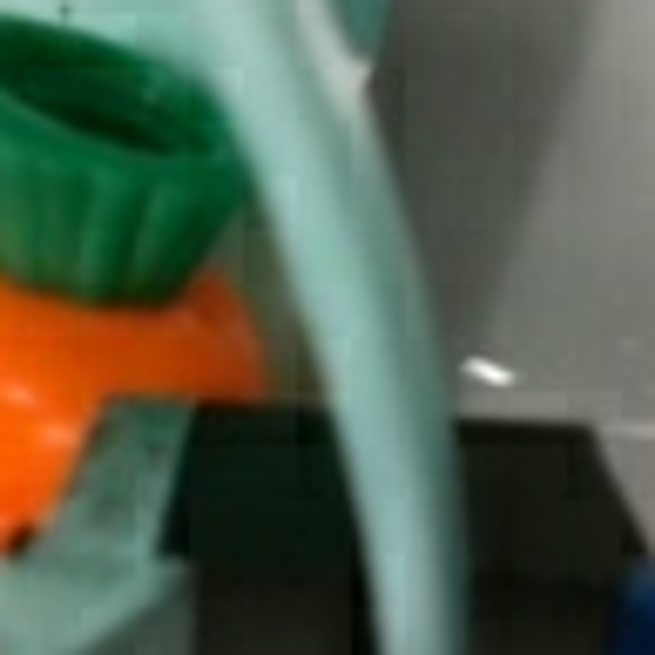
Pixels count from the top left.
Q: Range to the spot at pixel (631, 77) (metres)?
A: 0.174 metres
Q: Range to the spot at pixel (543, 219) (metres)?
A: 0.184 metres
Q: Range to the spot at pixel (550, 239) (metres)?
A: 0.185 metres
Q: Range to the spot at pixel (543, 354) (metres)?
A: 0.191 metres
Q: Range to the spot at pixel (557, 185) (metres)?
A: 0.182 metres
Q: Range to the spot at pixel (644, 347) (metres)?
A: 0.186 metres
